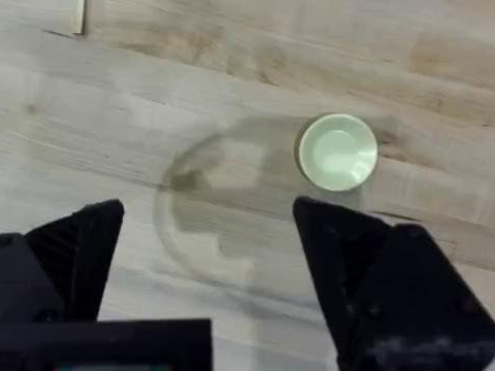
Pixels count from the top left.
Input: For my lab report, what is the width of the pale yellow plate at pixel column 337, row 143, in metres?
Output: 0.081 metres
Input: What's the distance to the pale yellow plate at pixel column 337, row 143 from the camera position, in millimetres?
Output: It's 390 millimetres away.
